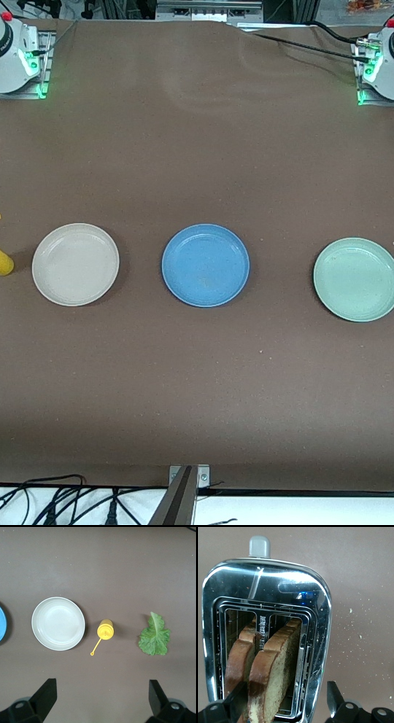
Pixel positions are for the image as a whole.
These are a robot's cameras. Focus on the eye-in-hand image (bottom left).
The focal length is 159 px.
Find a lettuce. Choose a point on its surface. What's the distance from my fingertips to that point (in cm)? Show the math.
Where the fingertips would meet: at (104, 683), depth ≈ 16.4 cm
Lettuce: at (154, 637), depth ≈ 57.7 cm
Ahead = object depth − fingertip depth = 57.7 − 16.4 = 41.3 cm
Right of the fingertips ≈ 15.8 cm
Down from the fingertips ≈ -1.5 cm
Distance = √(ahead² + right² + down²) = √(41.3² + 15.8² + (-1.5)²) = 44.2 cm
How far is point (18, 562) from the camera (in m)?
0.572
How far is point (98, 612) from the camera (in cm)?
59.1
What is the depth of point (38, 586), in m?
0.583
